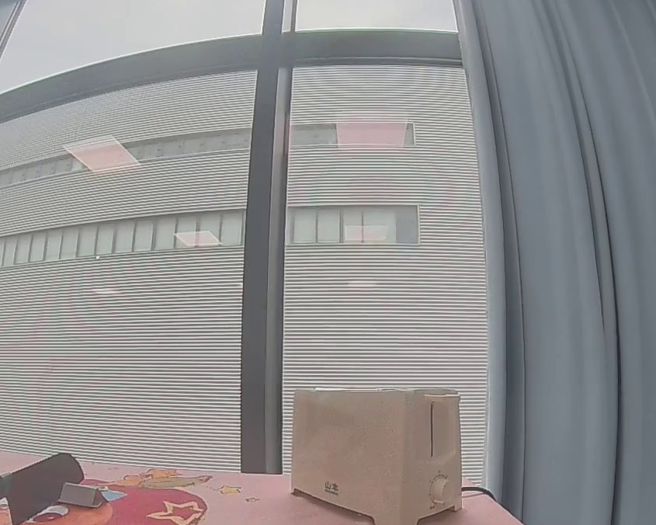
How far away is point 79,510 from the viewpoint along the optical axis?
398mm

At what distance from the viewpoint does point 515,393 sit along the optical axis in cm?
79.8

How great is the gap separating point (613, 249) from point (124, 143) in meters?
1.47

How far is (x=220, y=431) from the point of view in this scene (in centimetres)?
102.0

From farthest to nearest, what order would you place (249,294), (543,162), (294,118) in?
(294,118), (249,294), (543,162)

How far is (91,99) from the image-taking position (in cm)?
138.1

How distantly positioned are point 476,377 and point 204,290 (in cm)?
78.0

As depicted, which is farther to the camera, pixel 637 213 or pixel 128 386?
pixel 128 386

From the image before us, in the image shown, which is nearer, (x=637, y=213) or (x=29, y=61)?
(x=637, y=213)

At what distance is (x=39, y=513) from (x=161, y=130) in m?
1.20

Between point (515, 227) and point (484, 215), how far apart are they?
77mm

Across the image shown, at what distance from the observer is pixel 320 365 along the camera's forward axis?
1024mm

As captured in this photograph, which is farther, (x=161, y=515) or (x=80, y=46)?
(x=80, y=46)

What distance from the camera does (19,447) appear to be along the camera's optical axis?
1066 millimetres

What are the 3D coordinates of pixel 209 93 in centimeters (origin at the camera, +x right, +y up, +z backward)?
(-38.5, 56.8, -131.5)

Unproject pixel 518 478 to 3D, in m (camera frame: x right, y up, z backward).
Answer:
(0.423, -0.454, -0.749)

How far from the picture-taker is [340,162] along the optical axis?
118.2cm

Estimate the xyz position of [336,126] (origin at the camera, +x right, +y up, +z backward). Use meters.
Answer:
(0.024, 0.404, -1.218)

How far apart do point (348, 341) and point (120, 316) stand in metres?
0.69

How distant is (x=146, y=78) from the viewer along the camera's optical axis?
4.399 feet

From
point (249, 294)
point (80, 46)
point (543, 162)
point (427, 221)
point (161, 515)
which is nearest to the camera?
point (161, 515)

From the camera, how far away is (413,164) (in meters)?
1.16

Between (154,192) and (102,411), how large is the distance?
69.0 centimetres
